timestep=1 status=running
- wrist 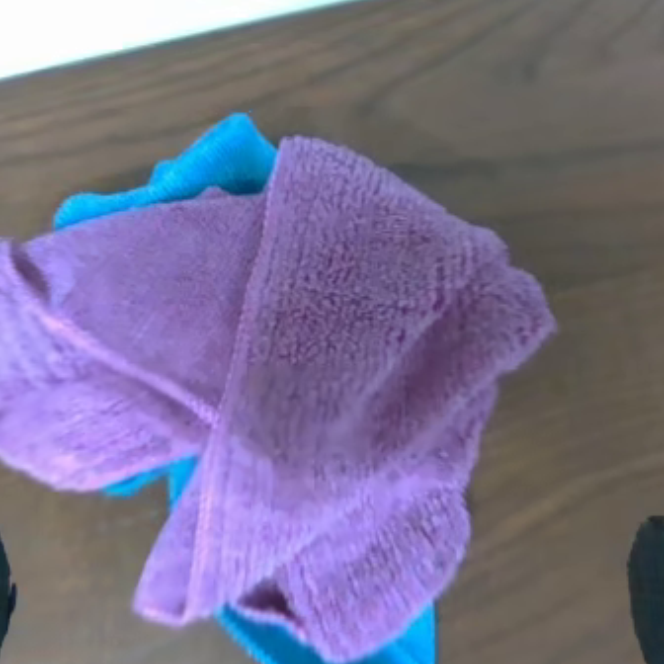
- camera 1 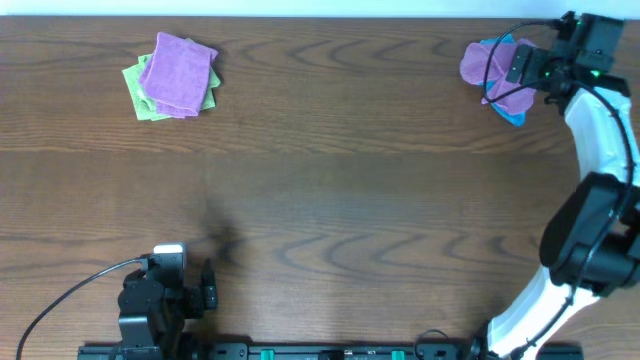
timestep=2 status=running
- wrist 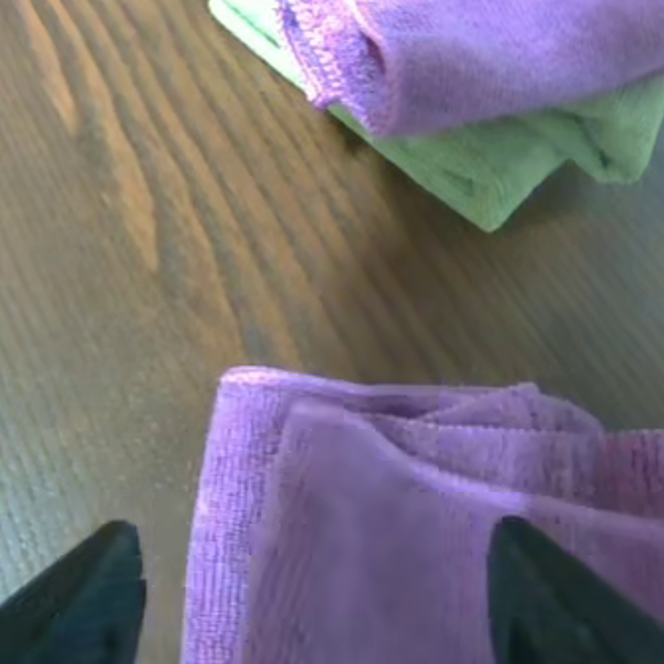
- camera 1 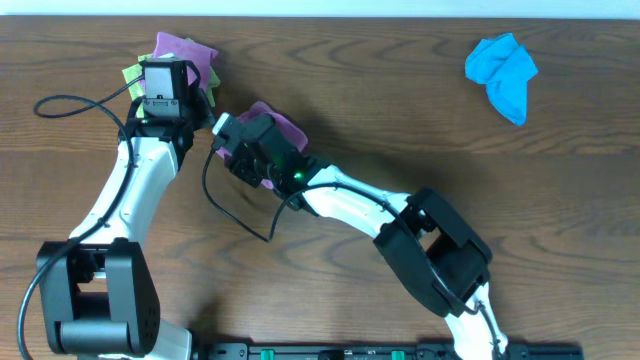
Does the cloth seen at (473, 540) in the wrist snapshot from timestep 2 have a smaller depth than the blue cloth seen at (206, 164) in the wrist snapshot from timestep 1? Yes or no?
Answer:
yes
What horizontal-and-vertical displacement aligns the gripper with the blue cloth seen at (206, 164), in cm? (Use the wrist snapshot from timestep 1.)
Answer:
left: 3.4 and up: 3.6
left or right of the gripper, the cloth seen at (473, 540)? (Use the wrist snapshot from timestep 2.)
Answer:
right
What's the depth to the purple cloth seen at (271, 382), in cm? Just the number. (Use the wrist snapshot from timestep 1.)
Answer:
17.5
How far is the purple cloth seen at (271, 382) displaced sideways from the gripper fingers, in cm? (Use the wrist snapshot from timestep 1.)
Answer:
left: 1.0
